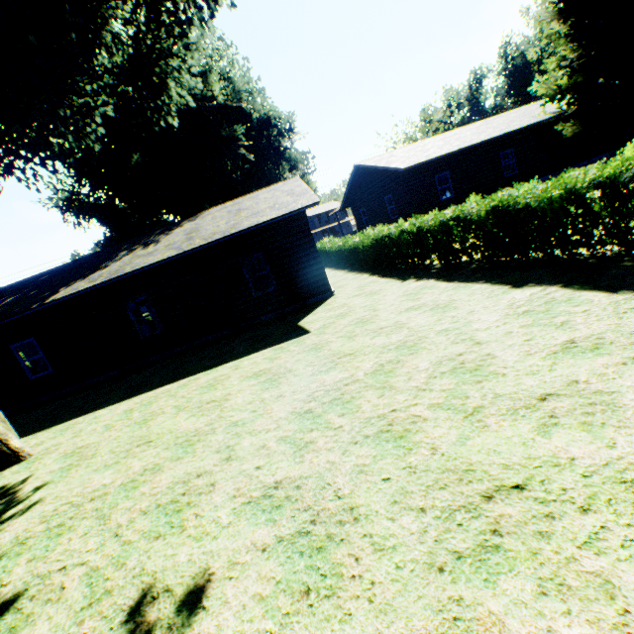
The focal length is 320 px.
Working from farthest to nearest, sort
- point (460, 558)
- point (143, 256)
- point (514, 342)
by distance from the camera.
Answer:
point (143, 256) > point (514, 342) > point (460, 558)

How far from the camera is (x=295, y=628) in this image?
2.06 meters

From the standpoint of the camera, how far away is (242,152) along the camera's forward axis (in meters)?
23.5

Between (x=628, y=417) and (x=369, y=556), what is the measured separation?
2.45 m

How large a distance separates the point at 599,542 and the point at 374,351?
419 centimetres

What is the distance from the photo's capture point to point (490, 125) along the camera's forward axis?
898 inches

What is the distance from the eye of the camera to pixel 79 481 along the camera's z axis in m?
5.17

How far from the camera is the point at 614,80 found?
1858 centimetres

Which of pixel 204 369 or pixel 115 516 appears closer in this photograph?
pixel 115 516

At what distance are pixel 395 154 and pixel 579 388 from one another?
924 inches

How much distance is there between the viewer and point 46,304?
452 inches

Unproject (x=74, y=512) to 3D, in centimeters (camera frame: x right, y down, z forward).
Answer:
(-332, 268, 434)

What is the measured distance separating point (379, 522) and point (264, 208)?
40.6 feet

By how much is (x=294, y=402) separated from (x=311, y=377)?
809mm

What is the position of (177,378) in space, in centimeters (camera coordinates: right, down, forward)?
(-406, 181, 926)

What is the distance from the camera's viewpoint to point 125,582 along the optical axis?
290 centimetres

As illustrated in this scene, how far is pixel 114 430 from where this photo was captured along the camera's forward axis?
6.95m

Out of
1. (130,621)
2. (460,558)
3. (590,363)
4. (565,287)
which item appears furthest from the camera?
(565,287)

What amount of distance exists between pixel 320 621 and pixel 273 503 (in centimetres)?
122

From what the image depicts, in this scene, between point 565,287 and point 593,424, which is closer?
point 593,424

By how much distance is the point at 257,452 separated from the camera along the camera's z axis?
417 centimetres

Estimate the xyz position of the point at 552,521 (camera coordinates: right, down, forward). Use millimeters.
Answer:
(1581, 1375, 2131)
